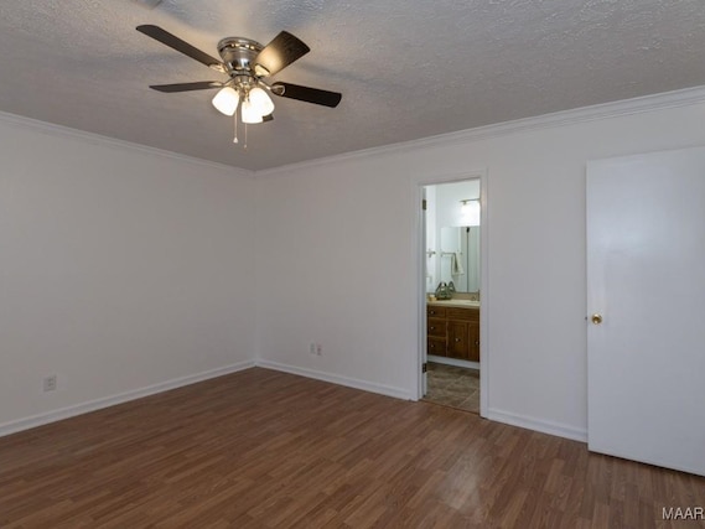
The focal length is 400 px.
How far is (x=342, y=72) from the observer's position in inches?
94.4

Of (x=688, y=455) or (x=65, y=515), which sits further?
(x=688, y=455)

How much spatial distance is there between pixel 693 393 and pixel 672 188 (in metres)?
1.31

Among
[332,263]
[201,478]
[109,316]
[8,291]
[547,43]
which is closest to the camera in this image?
[547,43]

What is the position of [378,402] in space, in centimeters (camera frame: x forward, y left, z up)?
(384, -25, -132)

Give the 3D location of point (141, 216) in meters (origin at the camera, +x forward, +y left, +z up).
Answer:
(3.95, 2.11, 0.48)

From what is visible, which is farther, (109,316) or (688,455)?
(109,316)

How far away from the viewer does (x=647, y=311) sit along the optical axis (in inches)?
106

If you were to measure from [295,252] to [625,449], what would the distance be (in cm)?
355

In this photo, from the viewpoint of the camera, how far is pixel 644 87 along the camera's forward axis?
8.59 feet

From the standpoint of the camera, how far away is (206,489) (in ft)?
7.79

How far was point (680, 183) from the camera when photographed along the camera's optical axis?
2.60 m

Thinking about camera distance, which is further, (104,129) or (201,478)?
(104,129)

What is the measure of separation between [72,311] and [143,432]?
4.16 ft

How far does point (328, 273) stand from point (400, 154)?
1.51 metres

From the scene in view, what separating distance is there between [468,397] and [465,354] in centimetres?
99

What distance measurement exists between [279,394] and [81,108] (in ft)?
9.85

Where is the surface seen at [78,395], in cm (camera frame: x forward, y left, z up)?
(348, 243, -116)

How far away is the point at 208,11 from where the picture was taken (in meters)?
1.81

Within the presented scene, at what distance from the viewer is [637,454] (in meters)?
2.70

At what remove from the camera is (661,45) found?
6.94ft

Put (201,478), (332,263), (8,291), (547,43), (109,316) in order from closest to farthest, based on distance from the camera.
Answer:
(547,43), (201,478), (8,291), (109,316), (332,263)

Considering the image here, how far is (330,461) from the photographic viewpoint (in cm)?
271
